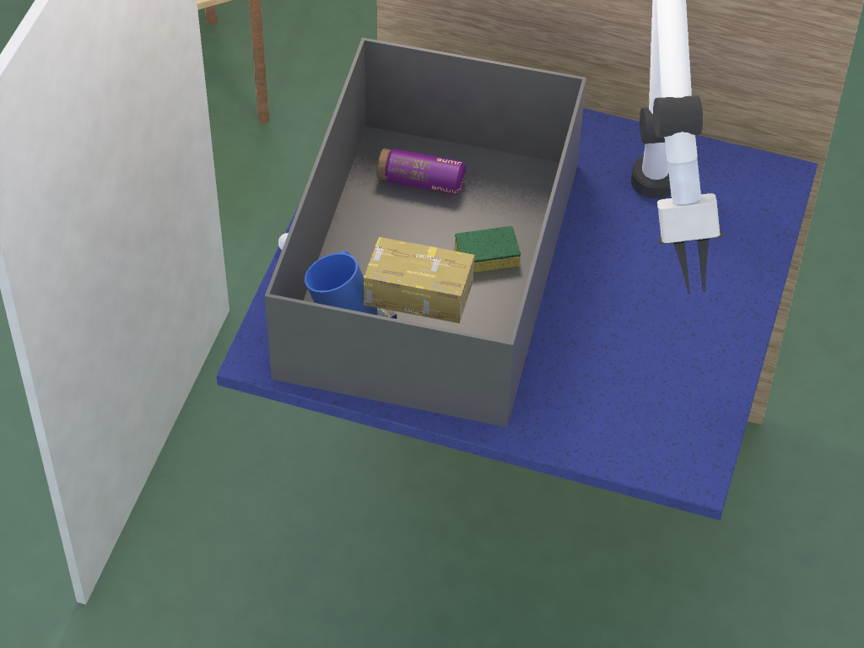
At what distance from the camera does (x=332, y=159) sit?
3494mm

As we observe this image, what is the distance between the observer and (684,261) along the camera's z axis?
3.30 m

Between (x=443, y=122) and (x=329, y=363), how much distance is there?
1.958 ft

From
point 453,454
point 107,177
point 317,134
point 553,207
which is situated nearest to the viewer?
point 553,207

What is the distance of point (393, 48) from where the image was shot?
356.3cm

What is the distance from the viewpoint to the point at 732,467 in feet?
10.77

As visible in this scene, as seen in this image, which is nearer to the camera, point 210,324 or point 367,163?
point 367,163

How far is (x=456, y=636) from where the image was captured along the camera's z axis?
4.13 meters

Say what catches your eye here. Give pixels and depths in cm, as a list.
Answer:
- sponge [490,248]: 351.4 cm
- mug [337,283]: 335.2 cm

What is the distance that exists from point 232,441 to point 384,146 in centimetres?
98.1

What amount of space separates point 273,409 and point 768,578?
44.31 inches

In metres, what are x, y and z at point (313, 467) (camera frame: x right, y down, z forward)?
(-0.255, 0.307, 4.380)

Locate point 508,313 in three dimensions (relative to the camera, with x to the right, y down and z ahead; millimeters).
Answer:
(130, -18, 3469)

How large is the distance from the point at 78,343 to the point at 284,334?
2.031ft

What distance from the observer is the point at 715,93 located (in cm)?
375.1

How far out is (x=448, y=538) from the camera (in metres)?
4.27

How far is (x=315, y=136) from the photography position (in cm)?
498.1

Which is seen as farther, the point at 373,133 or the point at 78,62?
the point at 373,133
